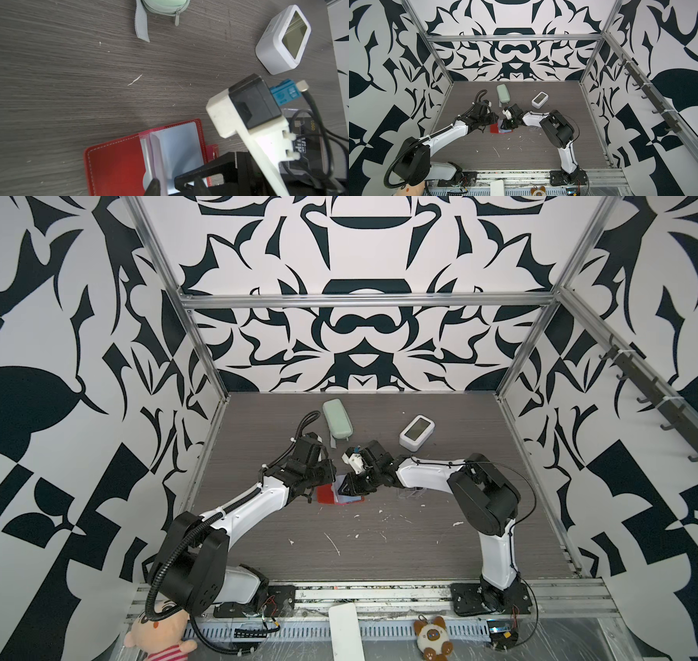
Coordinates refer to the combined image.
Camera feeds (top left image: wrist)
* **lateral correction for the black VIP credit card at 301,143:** 21.7 cm right
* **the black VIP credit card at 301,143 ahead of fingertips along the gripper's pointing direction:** 13.0 cm
